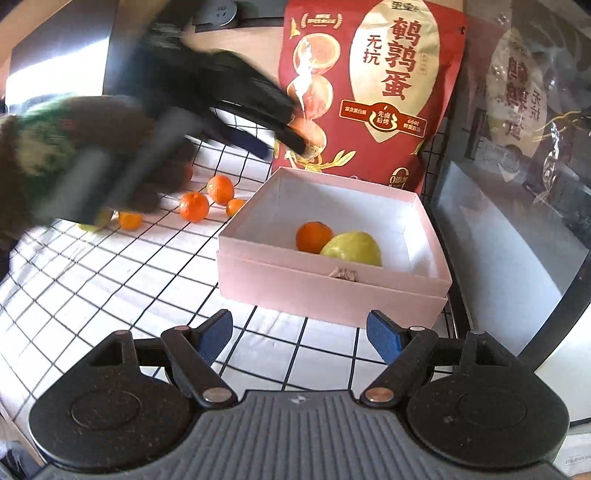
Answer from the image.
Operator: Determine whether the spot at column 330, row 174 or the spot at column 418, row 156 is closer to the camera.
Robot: Should be the spot at column 418, row 156.
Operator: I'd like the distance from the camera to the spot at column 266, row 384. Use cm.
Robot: I'd estimate 18.3 cm.
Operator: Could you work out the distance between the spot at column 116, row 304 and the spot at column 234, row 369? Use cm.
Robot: Roughly 13.8 cm in a straight line.
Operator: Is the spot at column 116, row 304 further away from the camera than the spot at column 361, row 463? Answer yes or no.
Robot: yes
